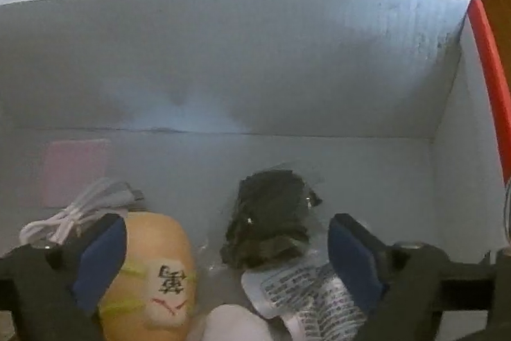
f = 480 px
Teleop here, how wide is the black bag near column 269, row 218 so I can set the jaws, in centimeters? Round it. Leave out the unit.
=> 4
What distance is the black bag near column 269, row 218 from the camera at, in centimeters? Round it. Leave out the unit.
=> 23
